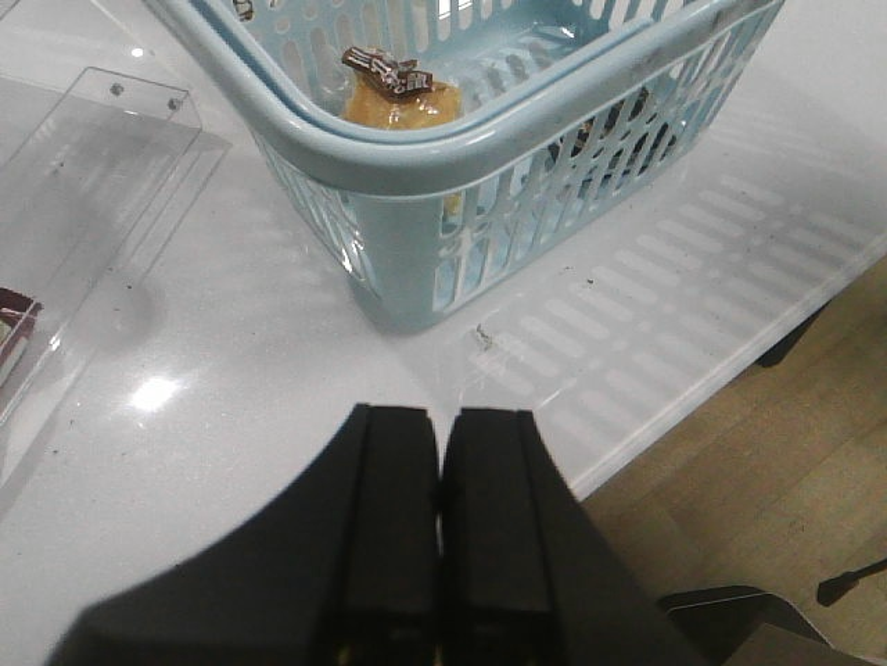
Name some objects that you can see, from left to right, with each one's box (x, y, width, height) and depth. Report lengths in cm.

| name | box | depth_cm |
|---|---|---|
| wrapped snack | [0, 289, 40, 97] | 37.8 |
| clear plastic box | [0, 68, 201, 418] | 45.7 |
| light blue plastic basket | [144, 0, 639, 329] | 24.5 |
| wrapped snack | [342, 47, 120, 168] | 41.4 |

